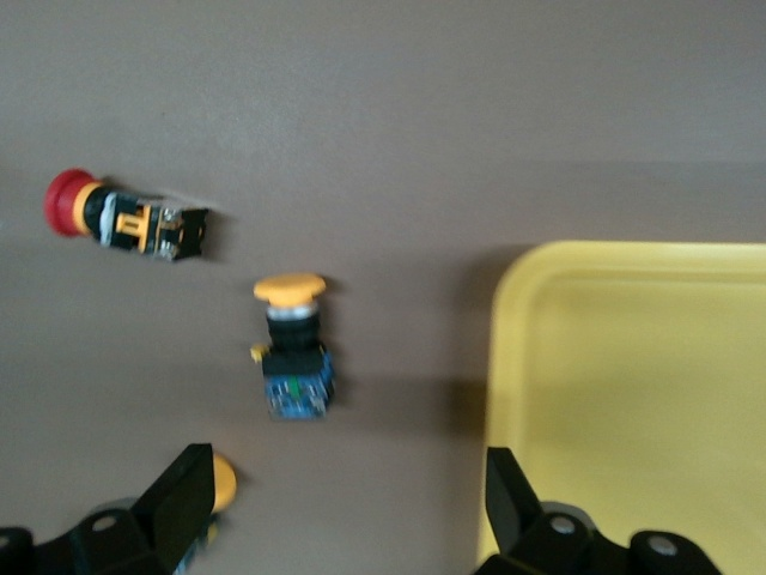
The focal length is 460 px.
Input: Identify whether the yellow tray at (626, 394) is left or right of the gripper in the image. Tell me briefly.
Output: I'd say right.
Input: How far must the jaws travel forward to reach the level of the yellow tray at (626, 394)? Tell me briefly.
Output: It's 98 mm.
